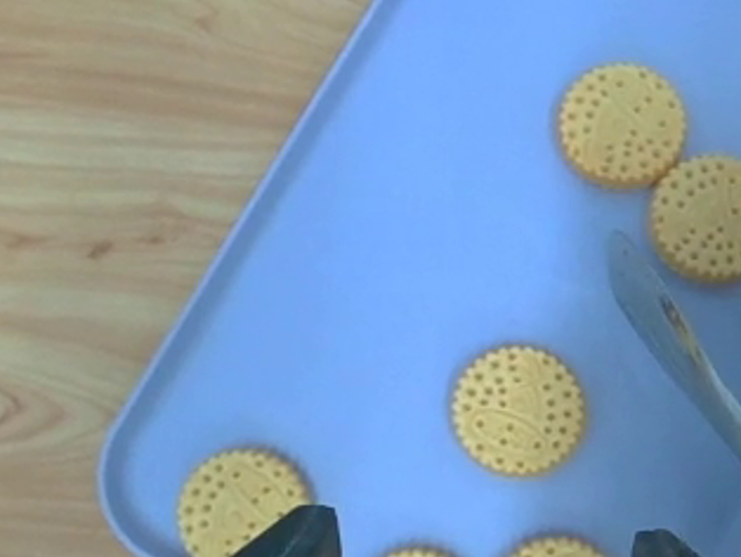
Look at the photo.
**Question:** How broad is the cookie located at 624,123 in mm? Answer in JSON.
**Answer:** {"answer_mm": 48}

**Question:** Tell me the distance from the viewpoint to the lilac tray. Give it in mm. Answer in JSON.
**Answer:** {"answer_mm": 384}

